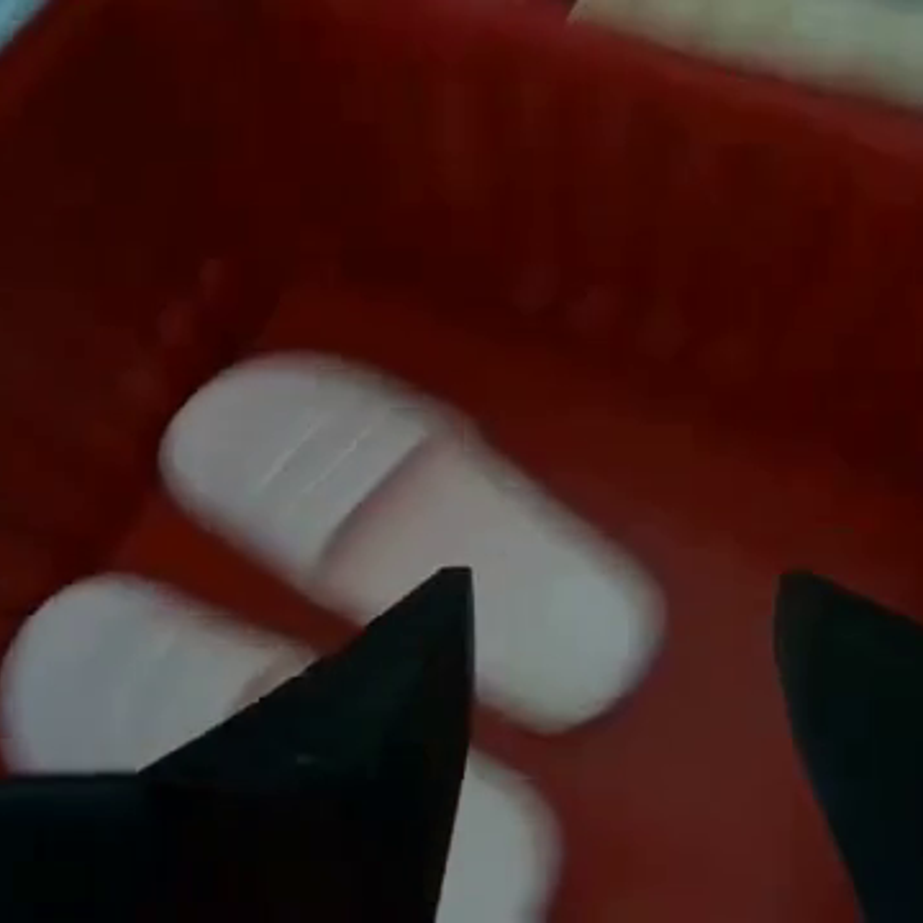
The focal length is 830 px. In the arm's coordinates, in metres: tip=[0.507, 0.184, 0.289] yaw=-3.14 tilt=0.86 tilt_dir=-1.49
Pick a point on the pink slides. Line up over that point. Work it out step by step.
Pink slides: pixel (367, 524)
Spot straight below the gripper: (637, 831)
Gap right in the image ~ -0.110 m
Gap up in the image ~ 0.117 m
Image right, in the arm's axes = (cos(yaw), sin(yaw)) = (cos(-3.14), sin(-3.14)) = (-1.000, -0.002)
Image up, in the arm's axes = (-sin(yaw), cos(yaw)) = (0.002, -1.000)
Move = gap right * image right + gap up * image up = -0.110 * (-1.000, -0.002) + 0.117 * (0.002, -1.000) = (0.110, -0.117) m
Goal = tip + move = (0.507, 0.184) + (0.110, -0.117) = (0.617, 0.067) m
Length of the move = sqrt(0.110**2 + (-0.117)**2) = 0.161 m
Lined up before moving (within 0.02 m)? 0.161 >= 0.02, so no
